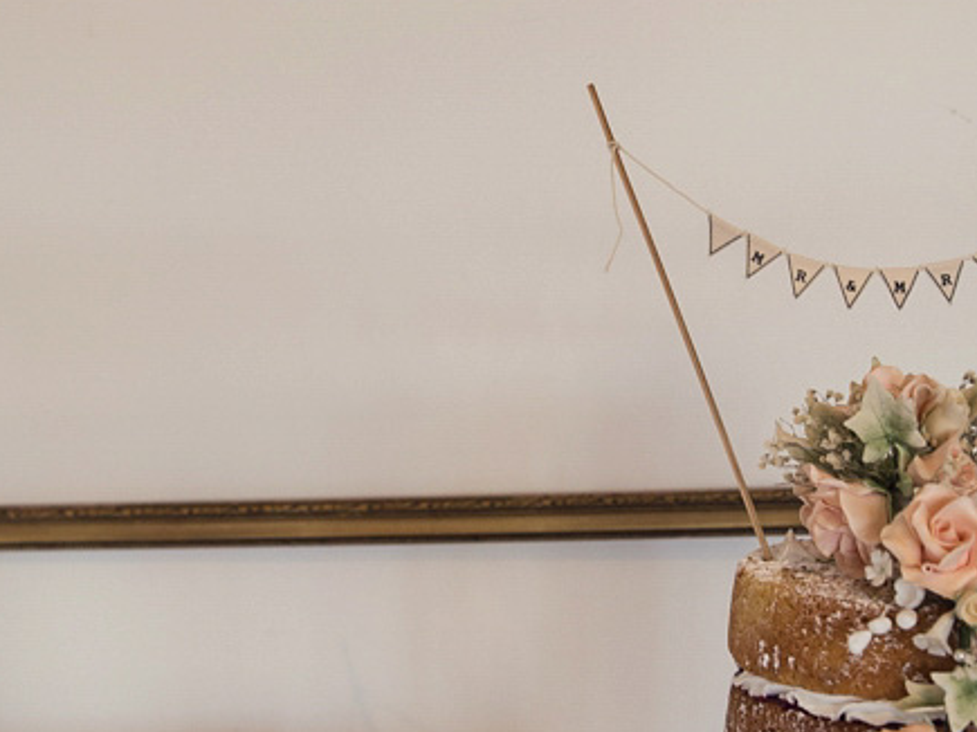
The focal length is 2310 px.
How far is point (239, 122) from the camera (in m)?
1.33
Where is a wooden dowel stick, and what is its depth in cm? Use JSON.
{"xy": [677, 310], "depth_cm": 111.5}
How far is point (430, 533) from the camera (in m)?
1.32
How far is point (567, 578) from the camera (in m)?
1.34
